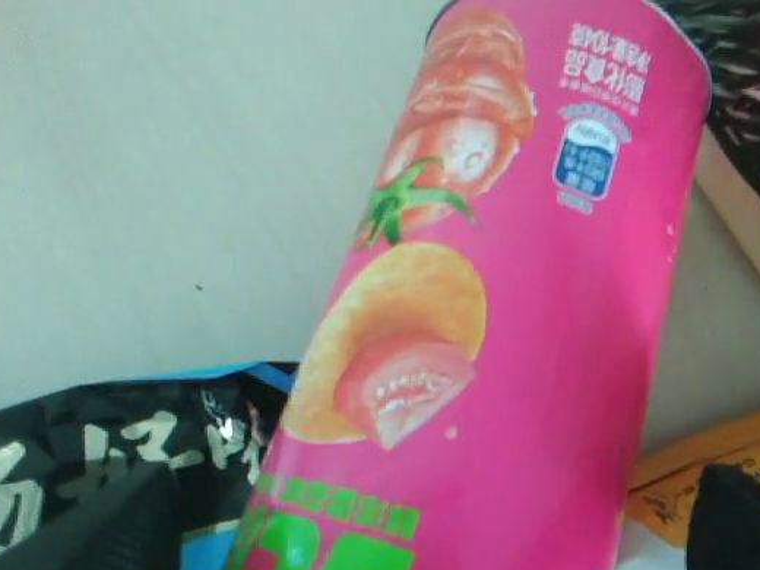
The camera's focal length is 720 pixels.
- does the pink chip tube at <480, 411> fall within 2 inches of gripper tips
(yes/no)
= yes
